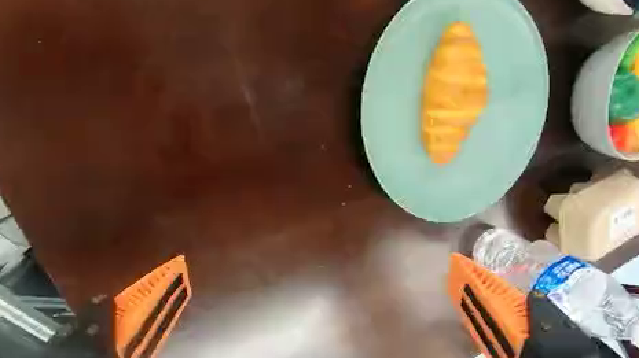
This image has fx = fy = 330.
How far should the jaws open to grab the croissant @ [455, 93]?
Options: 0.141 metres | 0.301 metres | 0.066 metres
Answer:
0.066 metres
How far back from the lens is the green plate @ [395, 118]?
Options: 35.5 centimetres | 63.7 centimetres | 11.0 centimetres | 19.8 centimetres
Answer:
35.5 centimetres
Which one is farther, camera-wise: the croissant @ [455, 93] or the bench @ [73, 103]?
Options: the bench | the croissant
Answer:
the croissant
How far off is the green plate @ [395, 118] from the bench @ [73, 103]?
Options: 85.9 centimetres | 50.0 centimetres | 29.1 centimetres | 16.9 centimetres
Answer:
29.1 centimetres
